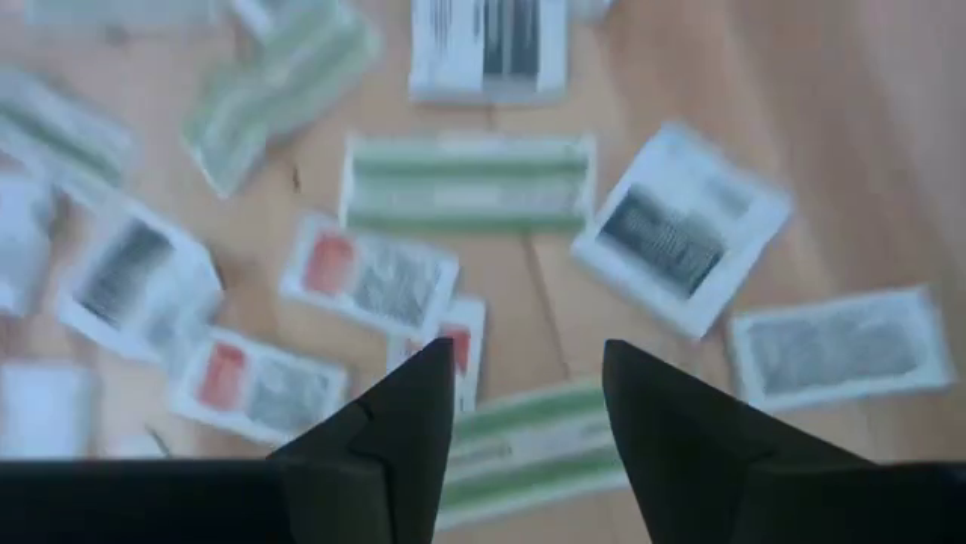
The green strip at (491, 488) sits 7.0 cm from the gripper's fingertips.
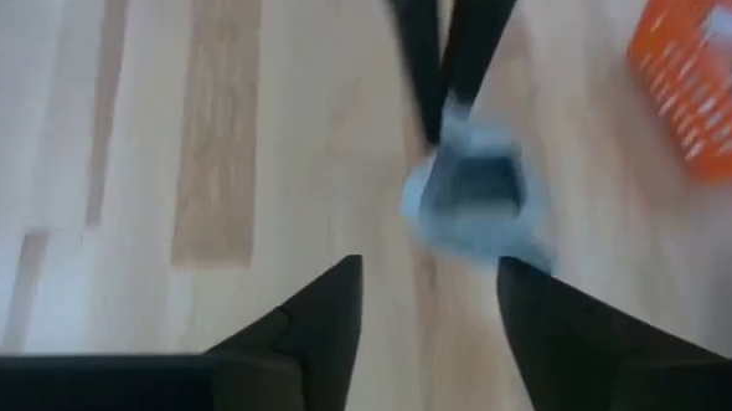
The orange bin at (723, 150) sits 16.6 cm from the gripper's fingertips.
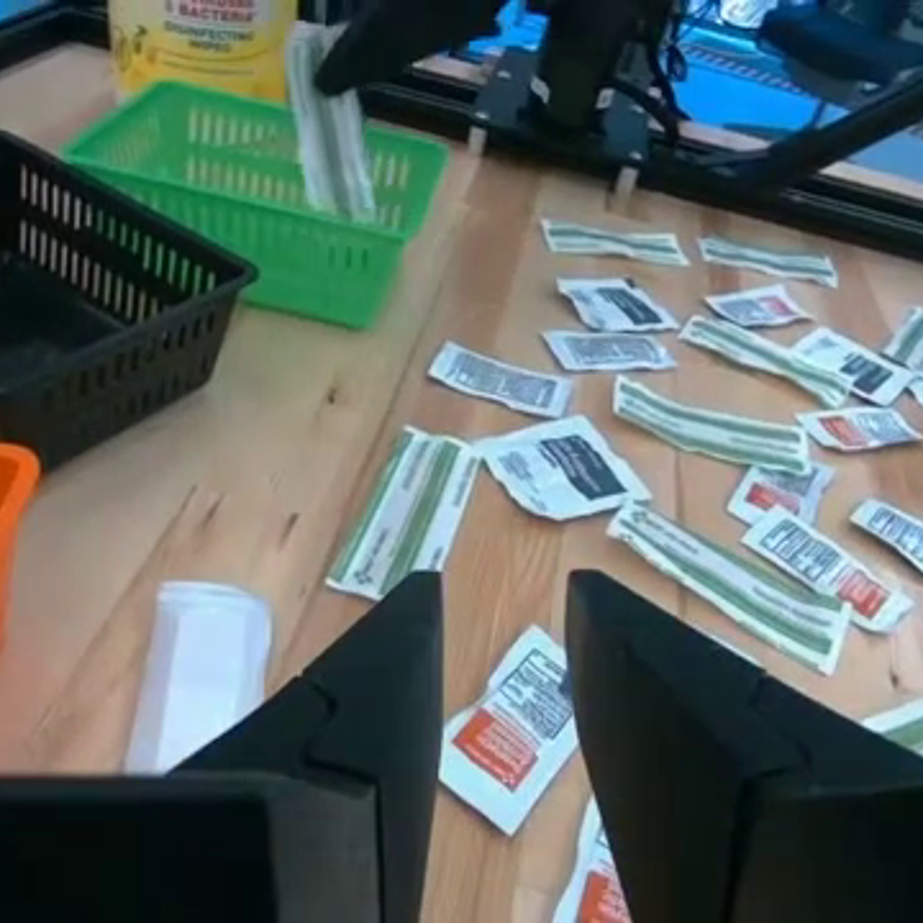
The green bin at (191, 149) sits 41.1 cm from the gripper's fingertips.
